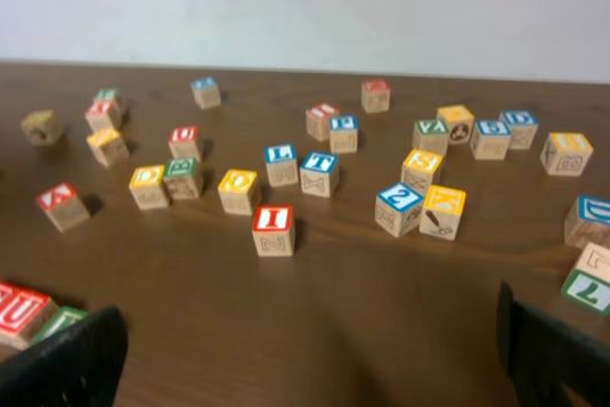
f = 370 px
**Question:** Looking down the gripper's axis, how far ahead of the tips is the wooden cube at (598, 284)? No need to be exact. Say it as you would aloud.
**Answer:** Five inches

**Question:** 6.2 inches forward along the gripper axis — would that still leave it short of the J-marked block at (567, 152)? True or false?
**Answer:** True

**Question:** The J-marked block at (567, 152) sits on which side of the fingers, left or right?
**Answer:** Right

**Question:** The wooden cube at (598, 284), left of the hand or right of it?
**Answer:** Right

